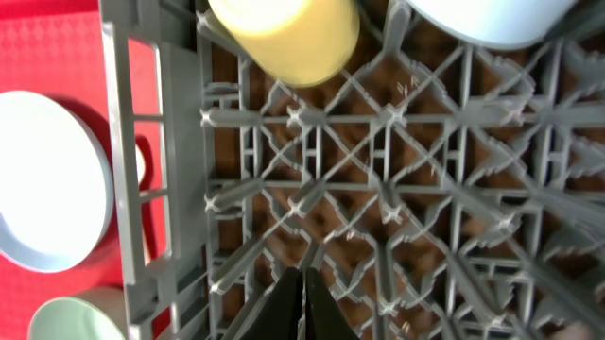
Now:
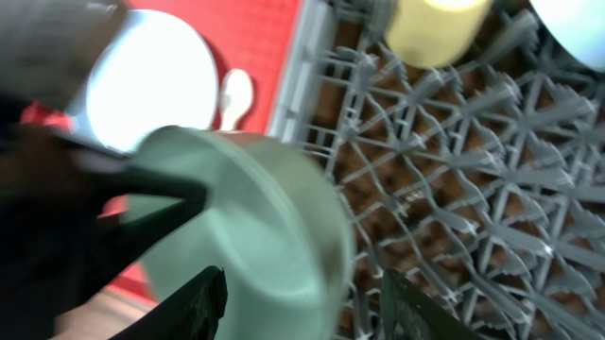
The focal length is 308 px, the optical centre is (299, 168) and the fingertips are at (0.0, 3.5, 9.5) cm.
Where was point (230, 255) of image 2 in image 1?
out of view
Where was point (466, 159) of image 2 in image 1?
[400, 181]
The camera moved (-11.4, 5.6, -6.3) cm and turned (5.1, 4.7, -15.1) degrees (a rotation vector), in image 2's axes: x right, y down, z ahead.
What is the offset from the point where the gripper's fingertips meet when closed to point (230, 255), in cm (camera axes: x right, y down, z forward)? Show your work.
In image 1: out of view, so can't triangulate
Depth by eye ≈ 18.5 cm
Right of the camera = (x − centre x) × depth ÷ focal length = (230 − 299) × 18.5 ÷ 308 = -4.1 cm
Down from the camera = (y − centre y) × depth ÷ focal length = (255 − 168) × 18.5 ÷ 308 = 5.2 cm
Offset = (right, down, depth) − fingertips = (-4.1, 5.2, 18.5) − (0.0, 3.5, 9.5) = (-4.1, 1.7, 9.0) cm
Between the fingers? no
